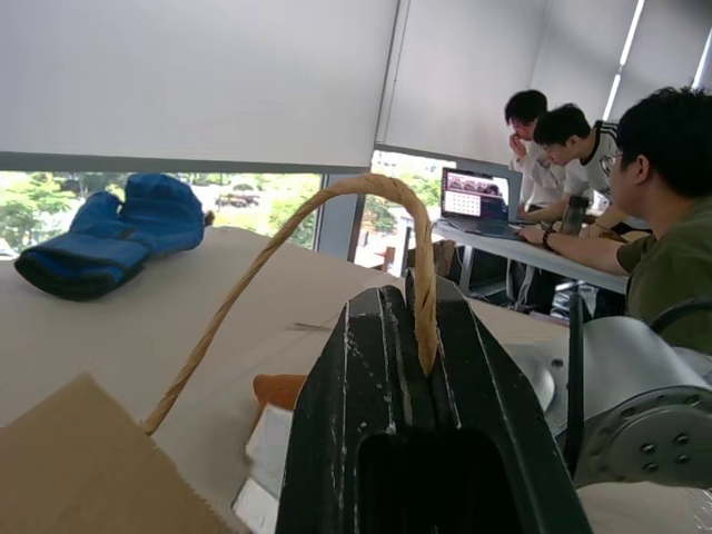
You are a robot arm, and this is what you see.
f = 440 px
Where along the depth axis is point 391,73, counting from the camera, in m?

About 1.446 m.

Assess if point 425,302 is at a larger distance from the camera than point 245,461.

No.

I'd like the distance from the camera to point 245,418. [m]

Approximately 0.335 m.

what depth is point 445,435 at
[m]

Maybe 0.057 m.

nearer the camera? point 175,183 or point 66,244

That's point 66,244.

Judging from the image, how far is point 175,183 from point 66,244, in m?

Close to 0.185 m.

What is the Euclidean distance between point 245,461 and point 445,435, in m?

Best guess: 0.271 m.

